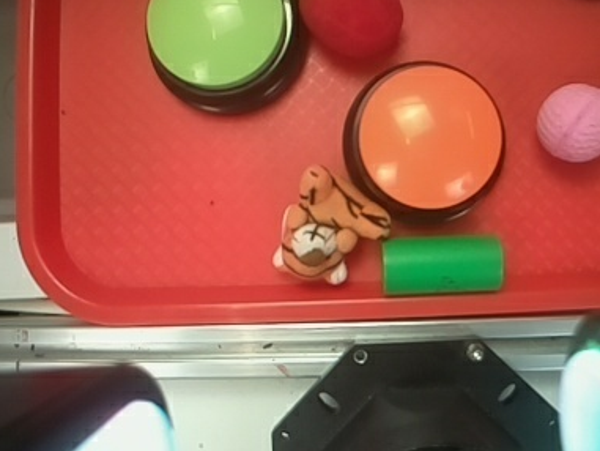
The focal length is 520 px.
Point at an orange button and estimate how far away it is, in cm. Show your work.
Pixel: (425, 136)
Opposite edges: (370, 195), (481, 85)
Apparent span = √((481 - 370)² + (195 - 85)²) = 156 px
True span ≈ 7.8 cm
Distance = focal length × true span / apparent span = 520 × 7.8 / 156 = 26.0 cm
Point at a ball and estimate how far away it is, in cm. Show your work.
Pixel: (578, 123)
Opposite edges: (578, 84), (578, 163)
Apparent span = 163 - 84 = 79 px
True span ≈ 4.0 cm
Distance = focal length × true span / apparent span = 520 × 4.0 / 79 = 26.3 cm
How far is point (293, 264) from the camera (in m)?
0.268
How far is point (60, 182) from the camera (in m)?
0.287
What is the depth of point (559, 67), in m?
0.294
